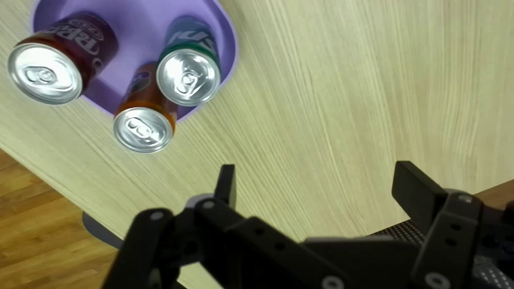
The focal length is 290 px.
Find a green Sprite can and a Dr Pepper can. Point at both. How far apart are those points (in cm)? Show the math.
Green Sprite can: at (188, 68), depth ≈ 25.2 cm
Dr Pepper can: at (58, 59), depth ≈ 23.4 cm
Offset across the image ≈ 9.9 cm
Depth offset = 25.2 − 23.4 = 1.8 cm
Total distance = √(offset across the image² + depth offset²) = √(9.9² + 1.8²) = 10.1 cm
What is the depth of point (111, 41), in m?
0.31
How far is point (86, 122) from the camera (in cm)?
39.2
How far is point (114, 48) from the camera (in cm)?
31.9
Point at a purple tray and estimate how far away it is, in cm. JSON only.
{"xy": [139, 18], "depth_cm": 32.1}
